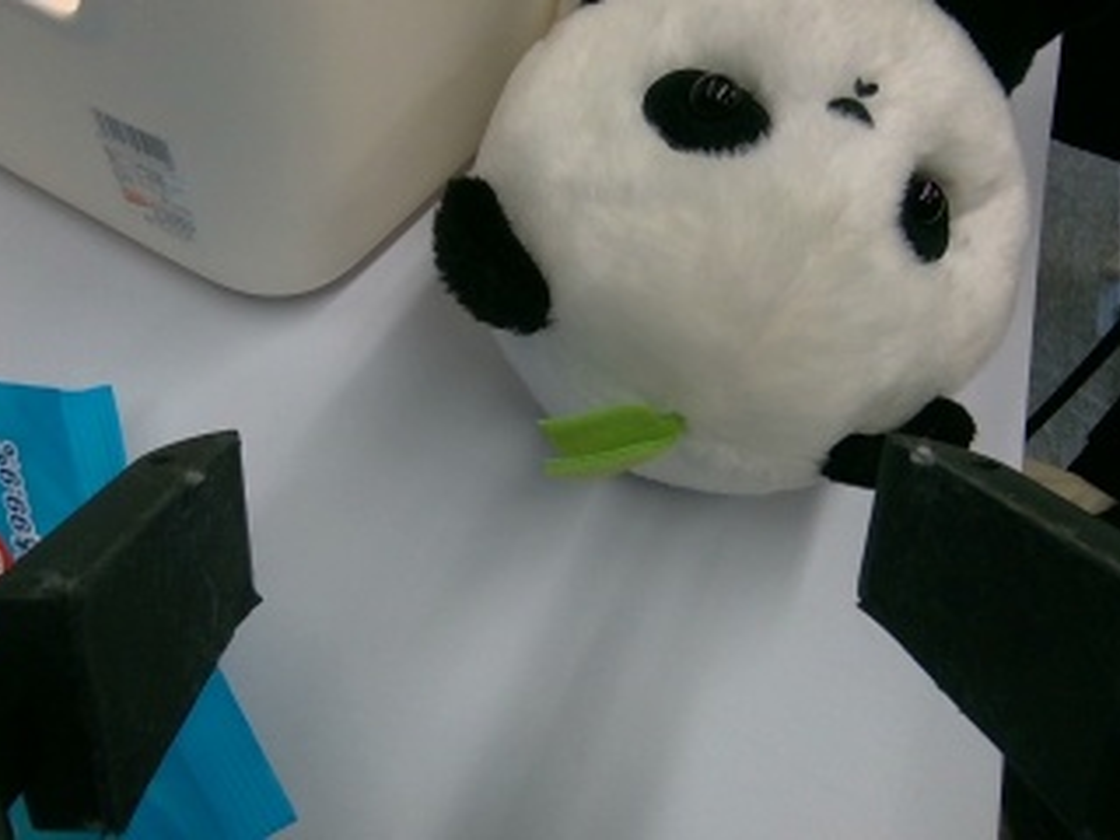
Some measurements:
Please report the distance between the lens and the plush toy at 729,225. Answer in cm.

14.8 cm

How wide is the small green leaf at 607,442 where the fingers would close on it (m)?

0.014 m

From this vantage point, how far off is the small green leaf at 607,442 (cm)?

16.3 cm

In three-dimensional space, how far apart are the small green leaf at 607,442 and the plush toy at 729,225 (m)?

0.050 m

